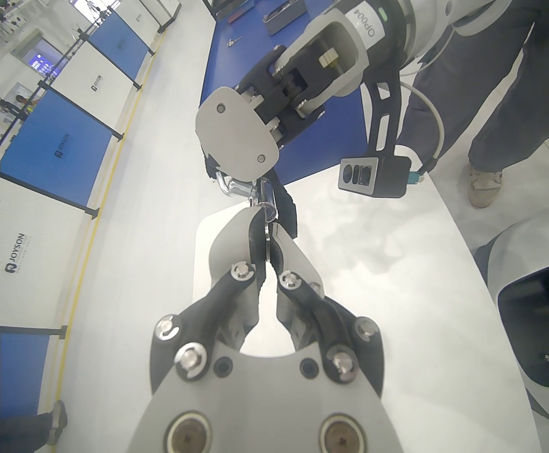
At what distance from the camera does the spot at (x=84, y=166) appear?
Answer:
2.74 m
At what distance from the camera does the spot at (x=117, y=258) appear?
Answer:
2.08 m
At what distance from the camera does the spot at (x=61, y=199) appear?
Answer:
2.41 m
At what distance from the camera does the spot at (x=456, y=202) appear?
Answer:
0.87 m
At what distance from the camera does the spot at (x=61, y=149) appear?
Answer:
2.52 m
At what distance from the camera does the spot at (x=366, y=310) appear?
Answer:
0.36 m
